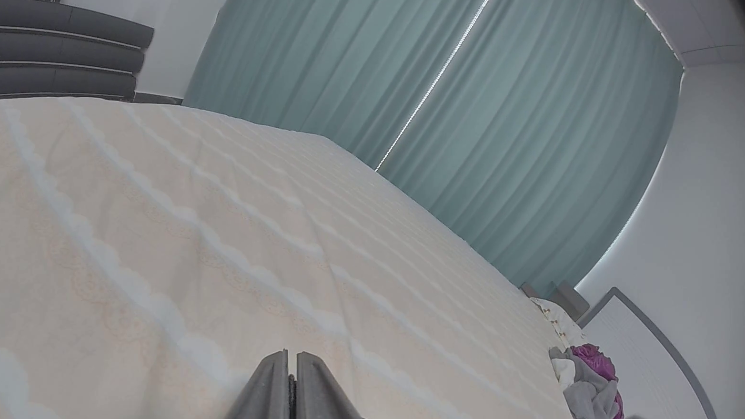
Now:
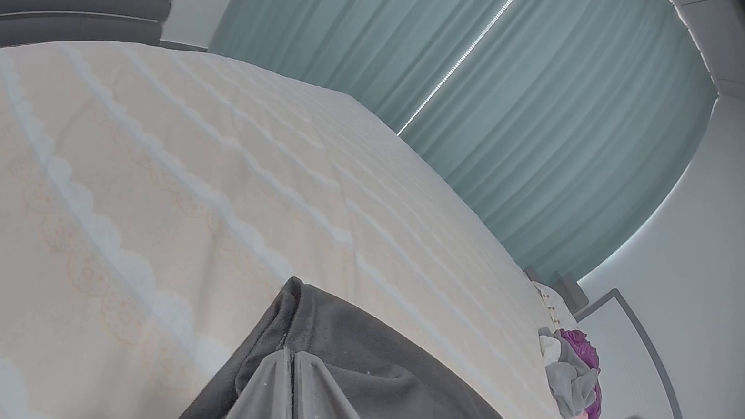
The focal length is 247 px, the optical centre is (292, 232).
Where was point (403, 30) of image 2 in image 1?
[372, 66]
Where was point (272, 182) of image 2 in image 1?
[237, 264]
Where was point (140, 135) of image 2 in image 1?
[68, 220]
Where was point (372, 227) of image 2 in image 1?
[365, 297]
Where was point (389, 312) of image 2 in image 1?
[396, 411]
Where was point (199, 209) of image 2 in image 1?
[134, 326]
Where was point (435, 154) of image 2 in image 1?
[416, 184]
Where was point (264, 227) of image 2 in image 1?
[225, 337]
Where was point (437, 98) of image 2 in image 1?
[411, 129]
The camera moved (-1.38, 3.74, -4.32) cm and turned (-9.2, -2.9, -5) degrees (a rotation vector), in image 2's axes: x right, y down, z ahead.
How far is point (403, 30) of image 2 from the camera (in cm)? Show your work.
Same point in image 1: (372, 66)
Lens distortion: too large to triangulate
Depth ≈ 114.2 cm
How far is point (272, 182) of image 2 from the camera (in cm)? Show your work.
Same point in image 1: (237, 264)
Lens distortion: small
With the camera's turn undone = (237, 264) rotated by (9.2, 2.9, 5) degrees = (249, 220)
Parallax in y = 220 - 182 = 38 px
Pixels from centre = 220 - 232 = -12 px
Depth = (focal length · move down - pixels from centre · move ahead) / parallax = (247 · 3.74 - (-12) · (-4.32)) / 38 = (923.78 - 51.84) / 38 = 871.94 / 38 = 22.9 cm
